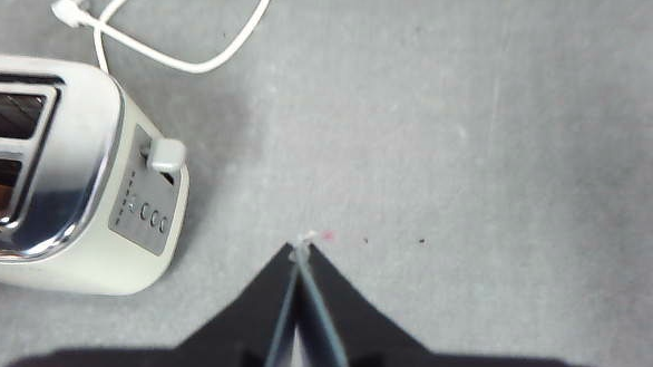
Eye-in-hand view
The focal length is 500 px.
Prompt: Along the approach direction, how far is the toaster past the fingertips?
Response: 19.2 centimeters

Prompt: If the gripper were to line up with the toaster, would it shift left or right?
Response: left

